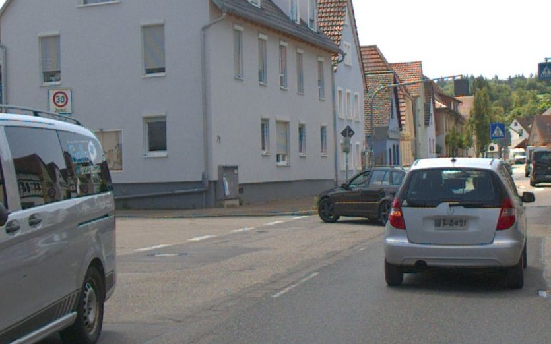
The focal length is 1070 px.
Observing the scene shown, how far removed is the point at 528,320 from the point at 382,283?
3.53m

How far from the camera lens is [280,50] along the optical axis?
4354 cm

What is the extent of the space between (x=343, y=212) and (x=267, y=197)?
13677 millimetres

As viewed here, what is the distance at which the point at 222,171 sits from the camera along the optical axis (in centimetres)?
3612

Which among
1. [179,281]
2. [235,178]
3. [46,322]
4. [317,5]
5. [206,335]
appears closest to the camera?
[46,322]

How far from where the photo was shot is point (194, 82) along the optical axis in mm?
36132

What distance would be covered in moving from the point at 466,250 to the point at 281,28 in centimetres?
2903

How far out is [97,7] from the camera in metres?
37.8

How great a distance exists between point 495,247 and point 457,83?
1849 inches

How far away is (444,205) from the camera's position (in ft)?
42.9

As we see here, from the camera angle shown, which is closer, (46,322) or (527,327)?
(46,322)

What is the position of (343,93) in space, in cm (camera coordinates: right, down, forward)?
(346, -383, 5414)

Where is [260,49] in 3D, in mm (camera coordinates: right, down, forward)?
(-560, -4477, 40834)

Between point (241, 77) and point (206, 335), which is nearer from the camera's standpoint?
point (206, 335)

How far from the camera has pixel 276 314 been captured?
438 inches

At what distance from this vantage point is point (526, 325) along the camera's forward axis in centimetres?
1031

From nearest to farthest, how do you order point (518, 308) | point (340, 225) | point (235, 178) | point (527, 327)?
point (527, 327) → point (518, 308) → point (340, 225) → point (235, 178)

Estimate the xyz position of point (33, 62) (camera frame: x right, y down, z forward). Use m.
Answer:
(-8.84, -3.80, 39.05)

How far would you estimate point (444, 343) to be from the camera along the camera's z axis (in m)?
9.24

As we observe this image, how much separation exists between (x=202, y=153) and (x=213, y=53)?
327cm

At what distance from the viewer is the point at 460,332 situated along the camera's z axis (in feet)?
32.1

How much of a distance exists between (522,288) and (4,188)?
7.60m

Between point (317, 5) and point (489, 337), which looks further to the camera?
point (317, 5)
